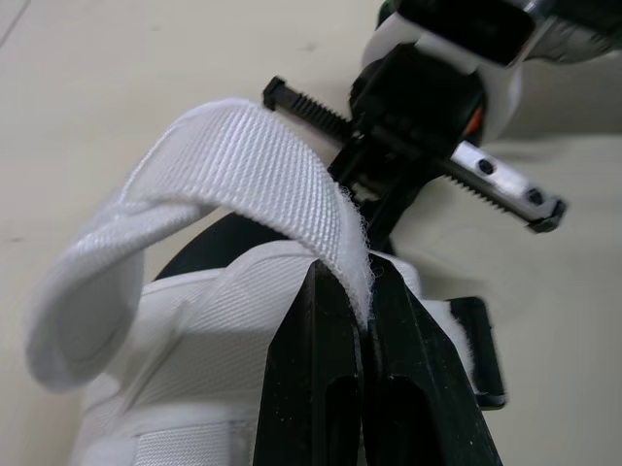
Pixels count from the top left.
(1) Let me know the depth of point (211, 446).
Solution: about 3.6 inches
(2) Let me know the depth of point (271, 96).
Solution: about 6.6 inches
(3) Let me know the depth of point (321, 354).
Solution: about 2.4 inches
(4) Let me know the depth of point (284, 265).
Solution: about 4.6 inches
